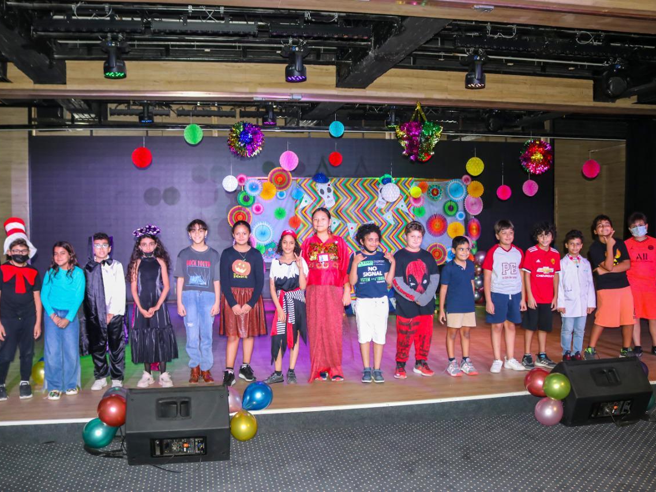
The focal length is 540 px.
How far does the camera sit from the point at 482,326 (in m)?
7.21

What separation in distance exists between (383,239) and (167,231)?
12.1 feet

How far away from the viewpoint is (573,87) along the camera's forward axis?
7121 mm

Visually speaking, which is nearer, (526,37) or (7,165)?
(526,37)

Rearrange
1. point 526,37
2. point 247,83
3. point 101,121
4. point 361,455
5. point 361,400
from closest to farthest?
1. point 361,455
2. point 361,400
3. point 526,37
4. point 247,83
5. point 101,121

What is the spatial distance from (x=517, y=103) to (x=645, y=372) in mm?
4092

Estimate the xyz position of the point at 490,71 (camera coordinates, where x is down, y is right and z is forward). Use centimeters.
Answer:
(-203, 189, 627)

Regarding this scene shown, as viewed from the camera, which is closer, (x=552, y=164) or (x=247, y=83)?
(x=247, y=83)

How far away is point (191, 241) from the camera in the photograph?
9.08m

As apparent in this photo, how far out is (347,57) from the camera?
19.0ft

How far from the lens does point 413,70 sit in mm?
6557

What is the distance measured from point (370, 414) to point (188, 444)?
135cm

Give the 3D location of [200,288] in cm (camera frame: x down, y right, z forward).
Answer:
(34, -103, 435)

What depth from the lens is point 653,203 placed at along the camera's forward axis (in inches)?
329

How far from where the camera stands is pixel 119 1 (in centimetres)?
422

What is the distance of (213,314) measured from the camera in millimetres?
4405

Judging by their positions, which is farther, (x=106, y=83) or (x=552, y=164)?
(x=552, y=164)

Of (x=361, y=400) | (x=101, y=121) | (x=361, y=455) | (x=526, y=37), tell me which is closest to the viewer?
(x=361, y=455)

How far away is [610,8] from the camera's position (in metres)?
3.81

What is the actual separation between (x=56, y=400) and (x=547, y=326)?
4.14 metres

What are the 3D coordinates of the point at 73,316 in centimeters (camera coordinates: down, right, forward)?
(55, -198, 417)

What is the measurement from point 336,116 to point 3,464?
7044mm

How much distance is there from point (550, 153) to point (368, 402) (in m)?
5.25
